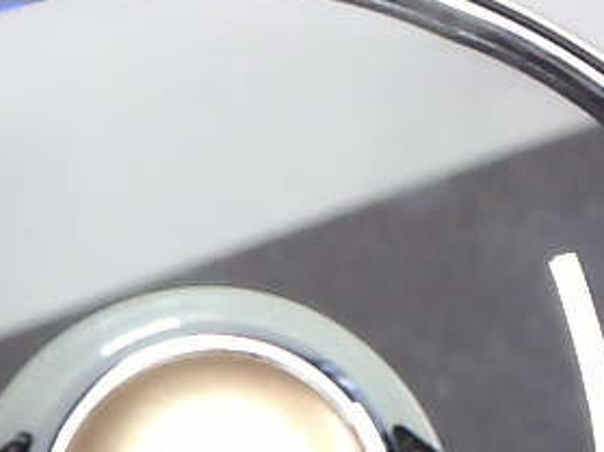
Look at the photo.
point (258, 148) distance from viewpoint: 95.4cm.
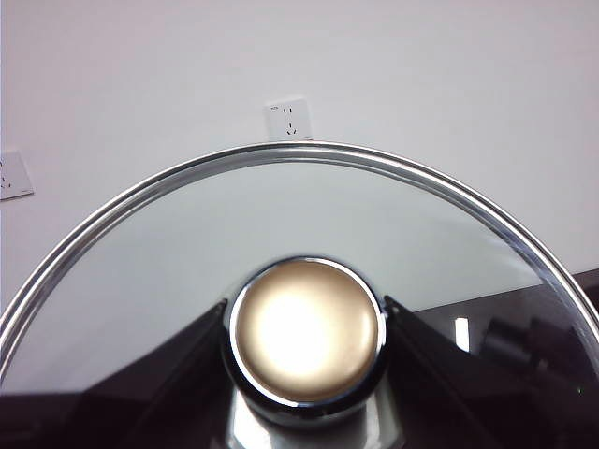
point (224, 301) distance from viewpoint: 12.5cm.
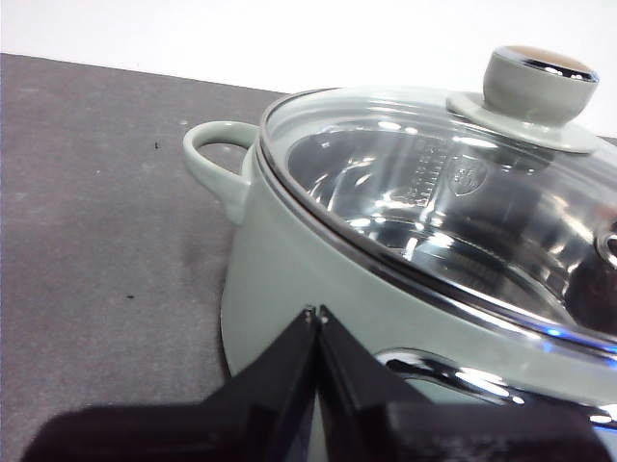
point (320, 393) distance from viewpoint: 11.2cm.
